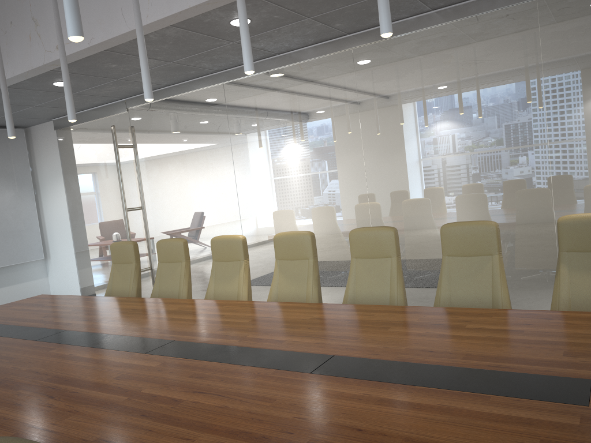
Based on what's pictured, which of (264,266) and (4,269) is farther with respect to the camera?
(4,269)

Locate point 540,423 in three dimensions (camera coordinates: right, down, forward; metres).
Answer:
(0.88, 0.72, 1.83)

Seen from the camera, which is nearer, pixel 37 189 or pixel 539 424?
pixel 539 424

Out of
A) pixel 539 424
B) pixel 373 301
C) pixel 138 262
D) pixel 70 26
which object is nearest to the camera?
pixel 539 424

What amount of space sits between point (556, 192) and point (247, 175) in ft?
12.7

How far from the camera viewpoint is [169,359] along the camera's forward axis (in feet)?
10.0

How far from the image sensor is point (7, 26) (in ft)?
19.7

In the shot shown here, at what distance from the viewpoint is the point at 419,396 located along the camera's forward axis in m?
2.16

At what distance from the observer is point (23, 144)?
960 centimetres

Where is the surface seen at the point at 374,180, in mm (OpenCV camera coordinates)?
(943, -487, 6124)

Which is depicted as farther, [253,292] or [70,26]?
[253,292]

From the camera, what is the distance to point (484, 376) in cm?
228

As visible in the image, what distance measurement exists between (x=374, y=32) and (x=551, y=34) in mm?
1844

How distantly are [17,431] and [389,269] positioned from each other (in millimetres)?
2846

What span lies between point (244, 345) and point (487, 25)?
4157 millimetres

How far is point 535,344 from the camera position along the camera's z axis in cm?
259

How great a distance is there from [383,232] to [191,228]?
426 centimetres

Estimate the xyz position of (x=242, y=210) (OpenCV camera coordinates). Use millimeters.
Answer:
(-747, -159, 7241)

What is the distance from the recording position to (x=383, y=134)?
5.99m

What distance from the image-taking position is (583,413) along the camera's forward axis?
1.87 metres

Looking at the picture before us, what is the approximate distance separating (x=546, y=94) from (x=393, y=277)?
8.32ft

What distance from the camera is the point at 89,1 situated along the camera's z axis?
5.19 meters

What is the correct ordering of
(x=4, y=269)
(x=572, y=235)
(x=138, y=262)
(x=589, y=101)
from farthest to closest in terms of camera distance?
1. (x=4, y=269)
2. (x=138, y=262)
3. (x=589, y=101)
4. (x=572, y=235)
